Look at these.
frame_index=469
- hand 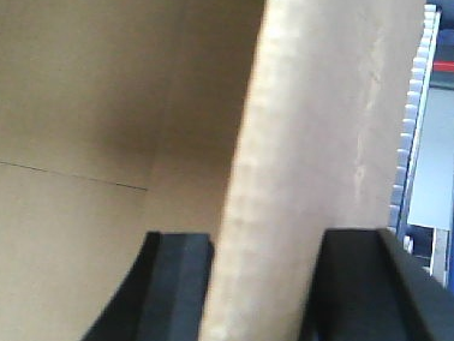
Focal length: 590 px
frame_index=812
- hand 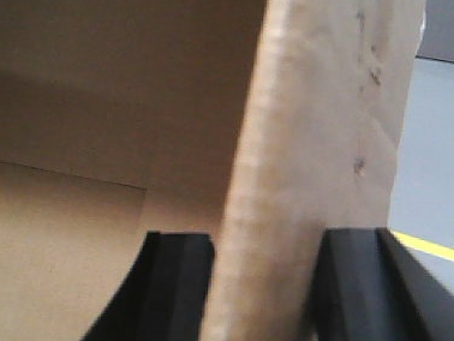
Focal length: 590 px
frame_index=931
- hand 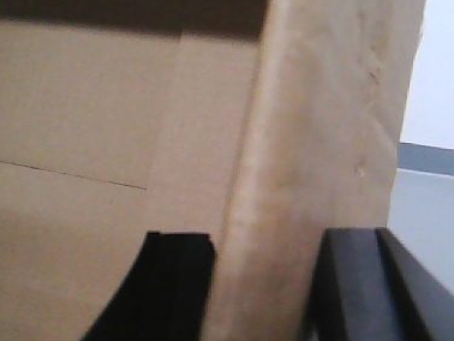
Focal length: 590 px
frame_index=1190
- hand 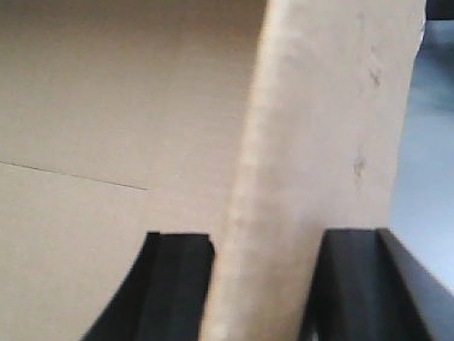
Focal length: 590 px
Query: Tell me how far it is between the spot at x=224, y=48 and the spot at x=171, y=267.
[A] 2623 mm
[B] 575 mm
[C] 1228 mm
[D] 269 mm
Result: D
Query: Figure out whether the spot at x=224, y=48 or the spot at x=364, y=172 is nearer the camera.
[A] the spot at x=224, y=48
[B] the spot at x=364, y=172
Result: B
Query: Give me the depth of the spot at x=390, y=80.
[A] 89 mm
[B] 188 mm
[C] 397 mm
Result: B
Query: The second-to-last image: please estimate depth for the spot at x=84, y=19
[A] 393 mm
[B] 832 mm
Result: A
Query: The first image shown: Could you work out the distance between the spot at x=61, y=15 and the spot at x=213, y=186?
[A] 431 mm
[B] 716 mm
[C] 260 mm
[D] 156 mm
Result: D
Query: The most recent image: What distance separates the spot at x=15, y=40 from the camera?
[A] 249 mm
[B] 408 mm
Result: B
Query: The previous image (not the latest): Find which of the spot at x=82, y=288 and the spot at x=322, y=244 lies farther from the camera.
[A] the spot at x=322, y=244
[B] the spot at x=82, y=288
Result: B
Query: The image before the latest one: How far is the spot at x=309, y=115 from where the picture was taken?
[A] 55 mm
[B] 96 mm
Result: B
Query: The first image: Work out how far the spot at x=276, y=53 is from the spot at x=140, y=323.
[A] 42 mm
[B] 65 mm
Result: A
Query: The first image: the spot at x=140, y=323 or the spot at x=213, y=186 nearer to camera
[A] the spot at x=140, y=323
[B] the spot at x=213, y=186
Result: A
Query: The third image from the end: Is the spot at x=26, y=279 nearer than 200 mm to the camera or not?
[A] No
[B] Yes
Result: A
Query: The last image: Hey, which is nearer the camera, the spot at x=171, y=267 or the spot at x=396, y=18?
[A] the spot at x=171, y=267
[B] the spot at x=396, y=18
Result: A
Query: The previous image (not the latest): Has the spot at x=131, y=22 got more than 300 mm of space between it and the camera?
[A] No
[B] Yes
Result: B
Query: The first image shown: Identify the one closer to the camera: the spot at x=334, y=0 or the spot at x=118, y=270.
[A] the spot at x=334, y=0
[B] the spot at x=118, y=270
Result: A
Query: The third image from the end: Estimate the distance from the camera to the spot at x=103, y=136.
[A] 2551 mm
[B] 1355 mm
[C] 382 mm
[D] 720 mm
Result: C
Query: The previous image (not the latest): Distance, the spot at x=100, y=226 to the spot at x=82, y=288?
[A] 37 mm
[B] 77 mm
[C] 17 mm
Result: A
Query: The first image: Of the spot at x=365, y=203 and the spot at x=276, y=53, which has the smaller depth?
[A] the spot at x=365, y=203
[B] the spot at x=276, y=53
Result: B
